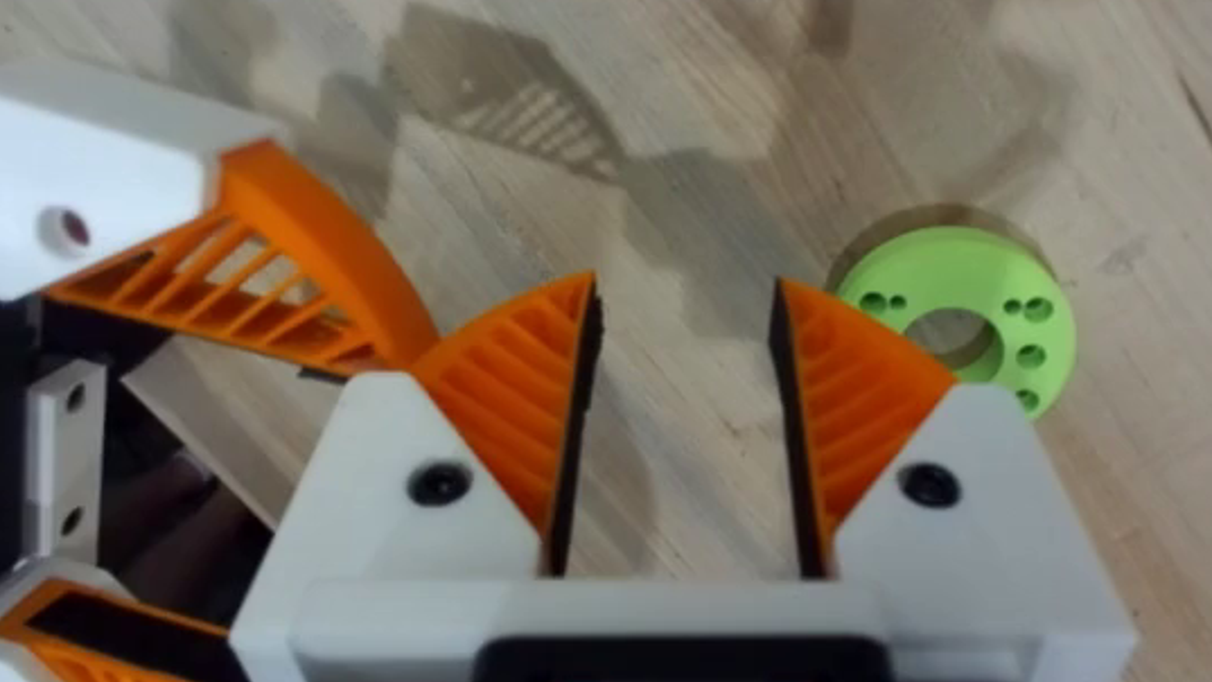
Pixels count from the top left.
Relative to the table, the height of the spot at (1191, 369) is zero centimetres.
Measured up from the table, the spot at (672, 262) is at zero centimetres.
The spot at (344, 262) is seventeen centimetres above the table.
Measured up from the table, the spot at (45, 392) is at sixteen centimetres.
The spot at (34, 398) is sixteen centimetres above the table.
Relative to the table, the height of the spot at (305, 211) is seventeen centimetres.
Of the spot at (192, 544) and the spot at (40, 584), the spot at (40, 584) is higher.
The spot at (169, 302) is seventeen centimetres above the table.
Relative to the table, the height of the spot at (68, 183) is eighteen centimetres.
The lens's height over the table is thirty-one centimetres.
